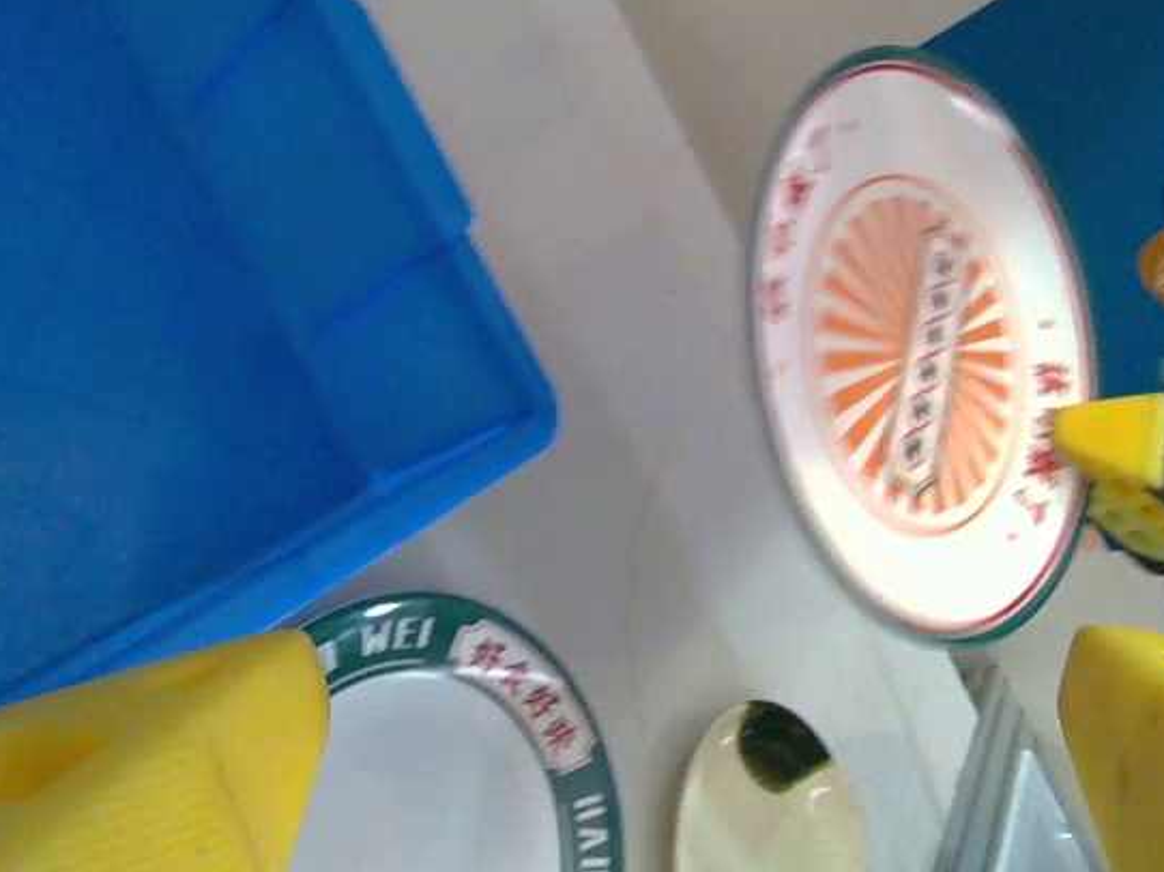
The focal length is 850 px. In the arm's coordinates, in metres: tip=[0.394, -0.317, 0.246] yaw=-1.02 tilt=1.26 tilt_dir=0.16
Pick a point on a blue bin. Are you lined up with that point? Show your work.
Blue bin: at (263, 364)
Where the gripper would land if lowered straight down: (34, 844)
Gap right in the image ≈ 0.012 m
Gap up in the image ≈ 0.153 m
Image right, in the arm's axes = (cos(yaw), sin(yaw)) = (cos(-1.02), sin(-1.02)) = (0.523, -0.852)
Image up, in the arm's axes = (-sin(yaw), cos(yaw)) = (0.852, 0.523)
Move = gap right * image right + gap up * image up = 0.012 * (0.523, -0.852) + 0.153 * (0.852, 0.523) = (0.137, 0.070) m
Goal = tip + move = (0.394, -0.317) + (0.137, 0.070) = (0.531, -0.247) m
Length of the move = sqrt(0.137^2 + 0.070^2) = 0.154 m
Lined up (within 0.02 m)? 0.154 >= 0.02, so no
